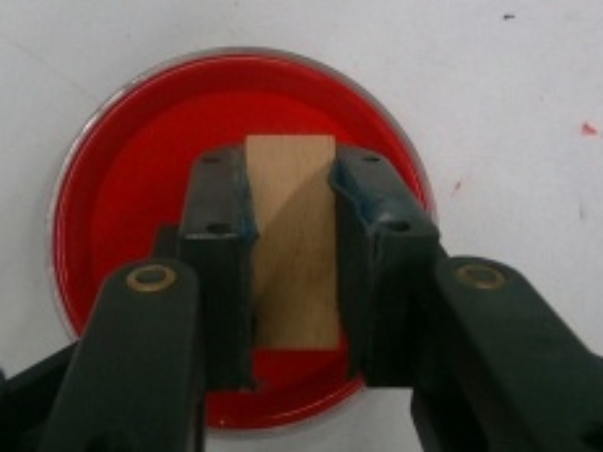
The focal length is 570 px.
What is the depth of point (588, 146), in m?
0.130
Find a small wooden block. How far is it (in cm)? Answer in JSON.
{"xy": [289, 159], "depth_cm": 10.0}
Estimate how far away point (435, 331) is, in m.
0.077
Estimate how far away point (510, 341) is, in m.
0.065
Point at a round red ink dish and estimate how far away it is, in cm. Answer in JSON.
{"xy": [222, 94], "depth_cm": 11.7}
